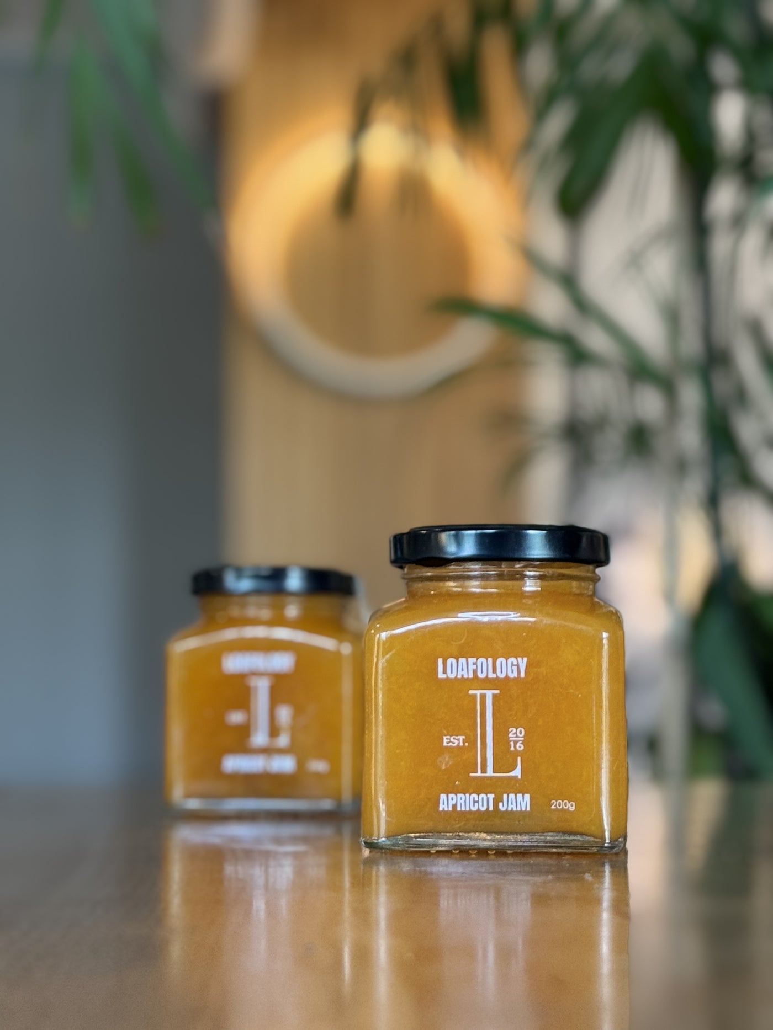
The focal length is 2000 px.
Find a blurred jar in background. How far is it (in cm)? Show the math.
Pixel: (267, 693)
Edge pixels: (248, 811), (286, 567)
Apparent size = √((286 − 248)² + (811 − 567)²) = 247 px
Real size ≈ 7.9 cm
Depth = focal length × real size / apparent size = 2000 × 7.9 / 247 = 64.0 cm
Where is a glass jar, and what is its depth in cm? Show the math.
Pixel: (496, 695)
Edge pixels: (490, 850), (502, 526)
Apparent size = √((502 − 490)² + (850 − 526)²) = 324 px
Real size ≈ 8.8 cm
Depth = focal length × real size / apparent size = 2000 × 8.8 / 324 = 54.3 cm
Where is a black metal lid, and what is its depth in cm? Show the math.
Pixel: (499, 545)
Edge pixels: (390, 545), (608, 543)
Apparent size = √((608 − 390)² + (545 − 543)²) = 218 px
Real size ≈ 6.0 cm
Depth = focal length × real size / apparent size = 2000 × 6.0 / 218 = 55.0 cm
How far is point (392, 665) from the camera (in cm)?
55.0
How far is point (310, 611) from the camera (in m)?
0.657
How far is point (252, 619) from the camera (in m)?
0.646
